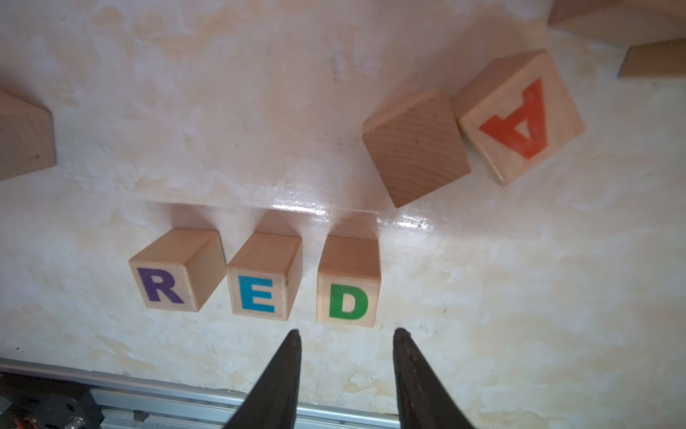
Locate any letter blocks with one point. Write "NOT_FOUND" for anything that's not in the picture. (256,285)
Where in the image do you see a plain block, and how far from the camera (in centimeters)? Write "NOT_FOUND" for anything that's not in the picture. (416,148), 8 centimeters
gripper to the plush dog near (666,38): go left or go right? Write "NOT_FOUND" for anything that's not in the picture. NOT_FOUND
